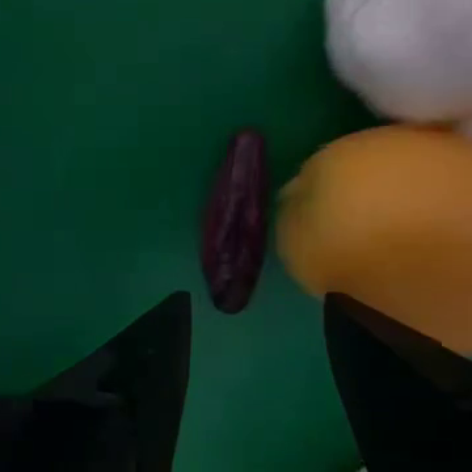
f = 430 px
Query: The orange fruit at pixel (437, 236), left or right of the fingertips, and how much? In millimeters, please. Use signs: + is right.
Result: +42
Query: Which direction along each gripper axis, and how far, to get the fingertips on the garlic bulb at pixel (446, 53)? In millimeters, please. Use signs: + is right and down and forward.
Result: (+39, -63, +6)
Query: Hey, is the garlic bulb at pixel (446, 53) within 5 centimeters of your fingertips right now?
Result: No.
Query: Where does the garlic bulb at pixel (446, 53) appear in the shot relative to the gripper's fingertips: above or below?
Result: Above.
